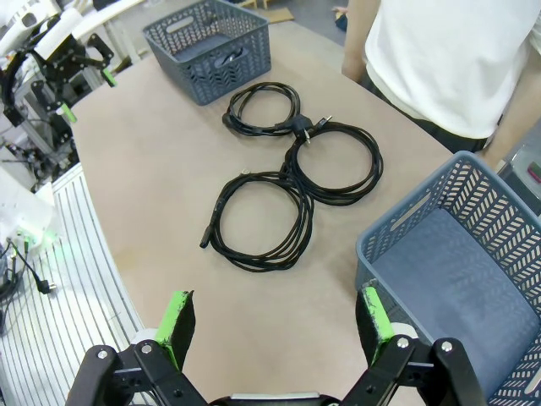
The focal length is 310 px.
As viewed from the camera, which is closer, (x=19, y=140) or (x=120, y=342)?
(x=120, y=342)

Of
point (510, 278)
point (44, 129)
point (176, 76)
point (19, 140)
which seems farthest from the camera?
point (19, 140)

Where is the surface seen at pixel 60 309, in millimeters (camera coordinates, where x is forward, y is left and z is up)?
(592, 511, -244)

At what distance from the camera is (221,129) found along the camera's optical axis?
595 mm

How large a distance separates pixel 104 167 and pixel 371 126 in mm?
560

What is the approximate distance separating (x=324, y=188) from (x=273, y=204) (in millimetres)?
85

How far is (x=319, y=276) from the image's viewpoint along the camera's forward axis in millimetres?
422

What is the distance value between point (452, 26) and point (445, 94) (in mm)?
133

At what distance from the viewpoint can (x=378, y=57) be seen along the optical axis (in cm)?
54.6

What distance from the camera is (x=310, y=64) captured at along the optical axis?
668mm

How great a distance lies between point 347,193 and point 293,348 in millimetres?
244

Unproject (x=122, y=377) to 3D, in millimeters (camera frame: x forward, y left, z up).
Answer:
(82, 49, -56)

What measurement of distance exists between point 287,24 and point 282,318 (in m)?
2.934

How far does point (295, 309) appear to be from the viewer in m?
0.402

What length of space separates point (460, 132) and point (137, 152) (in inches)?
25.83

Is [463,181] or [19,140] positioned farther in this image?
[19,140]

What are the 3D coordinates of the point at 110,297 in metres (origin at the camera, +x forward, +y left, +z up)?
(0.592, 0.353, -0.193)

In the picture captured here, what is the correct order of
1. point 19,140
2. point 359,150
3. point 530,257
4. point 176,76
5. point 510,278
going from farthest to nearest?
point 19,140 → point 176,76 → point 359,150 → point 510,278 → point 530,257

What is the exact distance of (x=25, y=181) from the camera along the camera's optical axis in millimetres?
1656

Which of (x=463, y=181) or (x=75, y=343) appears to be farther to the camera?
(x=75, y=343)

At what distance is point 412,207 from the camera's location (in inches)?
14.30

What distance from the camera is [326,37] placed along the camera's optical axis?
237.4 cm

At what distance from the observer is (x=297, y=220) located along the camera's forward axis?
0.445 meters
